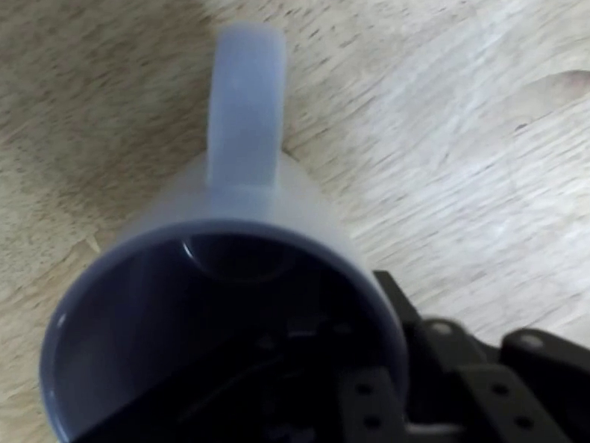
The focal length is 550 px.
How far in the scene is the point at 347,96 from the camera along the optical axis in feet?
0.752

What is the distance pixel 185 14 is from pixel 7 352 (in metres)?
0.183

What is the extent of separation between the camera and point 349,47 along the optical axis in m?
0.223

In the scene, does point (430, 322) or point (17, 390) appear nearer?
point (430, 322)

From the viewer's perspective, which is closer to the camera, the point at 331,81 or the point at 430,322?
the point at 430,322

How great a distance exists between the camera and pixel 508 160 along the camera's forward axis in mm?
243

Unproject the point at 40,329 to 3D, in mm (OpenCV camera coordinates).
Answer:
(-124, 53, 258)

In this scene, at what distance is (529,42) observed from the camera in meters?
0.227

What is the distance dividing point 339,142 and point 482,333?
4.72 inches

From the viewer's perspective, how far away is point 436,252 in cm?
25.5

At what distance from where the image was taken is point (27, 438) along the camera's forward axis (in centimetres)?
28.0

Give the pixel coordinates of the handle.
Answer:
(247, 104)

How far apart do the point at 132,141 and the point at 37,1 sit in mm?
63

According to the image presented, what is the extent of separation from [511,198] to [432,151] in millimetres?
43

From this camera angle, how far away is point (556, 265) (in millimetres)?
261

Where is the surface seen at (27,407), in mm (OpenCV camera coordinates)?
(-139, 97, 273)

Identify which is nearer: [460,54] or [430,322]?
[430,322]

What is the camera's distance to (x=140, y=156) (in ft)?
0.763
